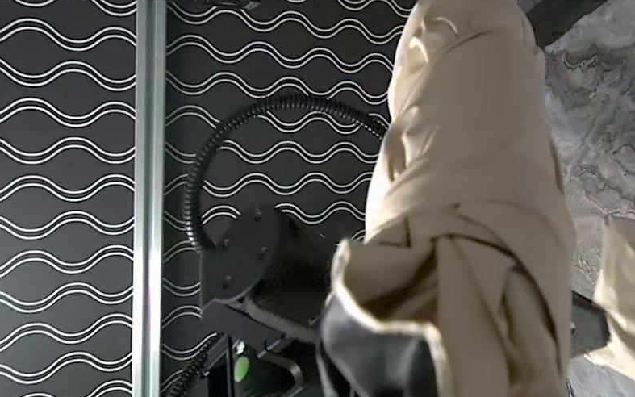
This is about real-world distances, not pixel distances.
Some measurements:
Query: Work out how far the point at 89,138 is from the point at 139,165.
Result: 6 cm.
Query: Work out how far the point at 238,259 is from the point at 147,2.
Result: 44 cm.
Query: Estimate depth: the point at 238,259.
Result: 35 cm.
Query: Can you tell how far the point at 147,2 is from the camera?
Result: 69 cm.
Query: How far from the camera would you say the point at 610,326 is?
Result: 27 cm.
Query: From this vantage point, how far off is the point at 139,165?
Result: 72 cm.
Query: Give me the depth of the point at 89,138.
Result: 73 cm.
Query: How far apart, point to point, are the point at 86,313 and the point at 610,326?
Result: 66 cm.
